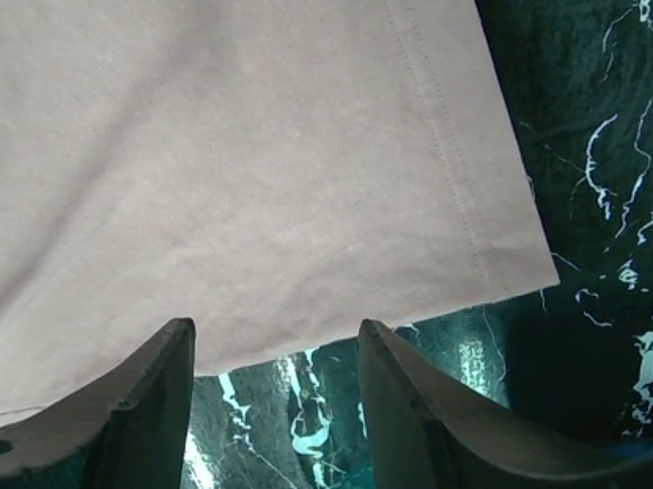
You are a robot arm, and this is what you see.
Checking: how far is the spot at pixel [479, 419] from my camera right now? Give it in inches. 3.4
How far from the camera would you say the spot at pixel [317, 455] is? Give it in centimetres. 32.9
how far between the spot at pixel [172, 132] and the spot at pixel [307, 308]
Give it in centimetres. 9.4
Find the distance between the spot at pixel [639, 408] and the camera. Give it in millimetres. 285
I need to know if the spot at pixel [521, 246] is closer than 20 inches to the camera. yes
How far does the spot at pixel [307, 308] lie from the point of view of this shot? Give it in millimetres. 269
